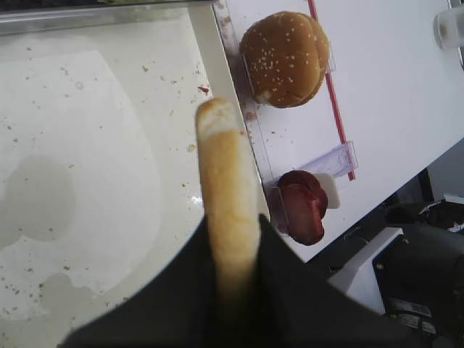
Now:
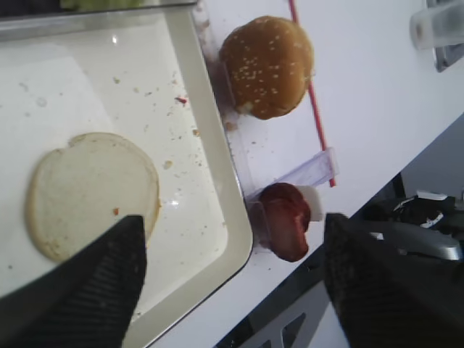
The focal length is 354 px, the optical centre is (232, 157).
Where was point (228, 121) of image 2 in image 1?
[249, 111]
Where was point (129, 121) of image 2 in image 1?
[155, 107]
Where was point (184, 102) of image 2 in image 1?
[206, 91]
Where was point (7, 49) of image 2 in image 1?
[50, 38]
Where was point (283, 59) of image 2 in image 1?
[298, 50]
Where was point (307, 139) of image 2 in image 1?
[325, 132]
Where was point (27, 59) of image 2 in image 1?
[67, 48]
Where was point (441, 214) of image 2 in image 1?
out of view
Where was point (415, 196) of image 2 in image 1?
[443, 200]
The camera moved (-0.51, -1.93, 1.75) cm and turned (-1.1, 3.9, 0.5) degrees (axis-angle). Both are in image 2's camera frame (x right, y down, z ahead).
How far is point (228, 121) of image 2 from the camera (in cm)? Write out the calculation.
In image 1: (249, 111)
Lens distortion: small
Corrected for the turn = (249, 111) rotated by (1.1, -3.9, -0.5) degrees = (224, 104)
Disparity in y = 104 − 121 = -17 px
Pixels from centre = 104 − 157 = -53 px
Depth = (focal length × move down − pixels from centre × move ahead) / disparity = (354 × (-1.93) − (-53) × 1.75) / (-17) = (-683.22 − (-92.75)) / (-17) = -590.47 / (-17) = 34.7 cm
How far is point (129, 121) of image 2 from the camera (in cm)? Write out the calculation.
In image 1: (155, 107)
Lens distortion: small
Corrected for the turn = (155, 107) rotated by (1.1, -3.9, -0.5) degrees = (129, 100)
Disparity in y = 100 − 121 = -21 px
Pixels from centre = 100 − 157 = -57 px
Depth = (focal length × move down − pixels from centre × move ahead) / disparity = (354 × (-1.93) − (-57) × 1.75) / (-21) = (-683.22 − (-99.75)) / (-21) = -583.47 / (-21) = 27.8 cm
